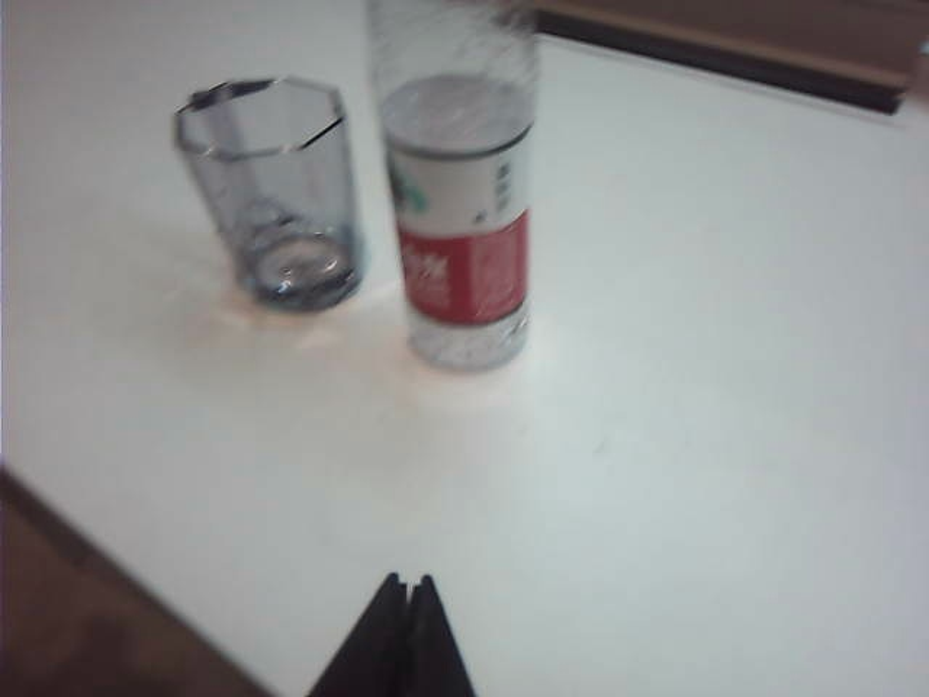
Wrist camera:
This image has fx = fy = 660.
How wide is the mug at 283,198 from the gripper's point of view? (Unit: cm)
~7.0 centimeters
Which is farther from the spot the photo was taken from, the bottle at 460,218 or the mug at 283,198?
the mug
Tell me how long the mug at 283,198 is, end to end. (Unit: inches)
~4.6 inches
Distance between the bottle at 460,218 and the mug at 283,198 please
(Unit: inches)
~3.9 inches
